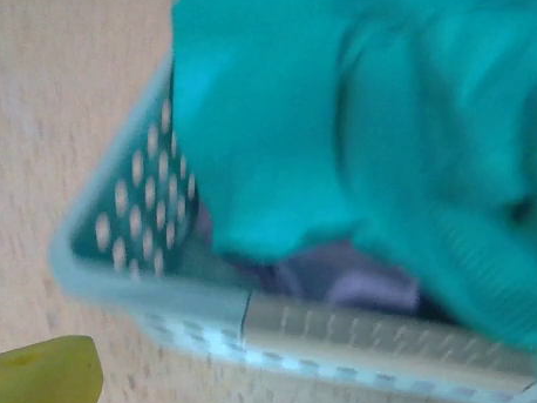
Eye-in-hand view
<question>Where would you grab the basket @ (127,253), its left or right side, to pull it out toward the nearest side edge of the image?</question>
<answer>Left.</answer>
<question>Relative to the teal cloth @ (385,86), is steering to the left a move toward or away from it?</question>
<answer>Away from.</answer>
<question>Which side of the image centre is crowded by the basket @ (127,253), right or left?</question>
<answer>Left.</answer>
